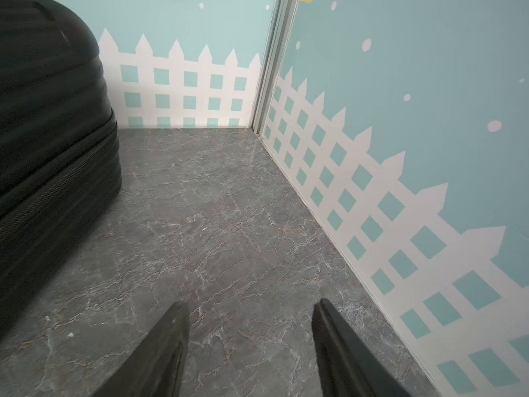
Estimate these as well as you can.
> how far is the small black ribbed hard-shell suitcase at pixel column 30, row 172 away from the gripper tips
~8.8 inches.
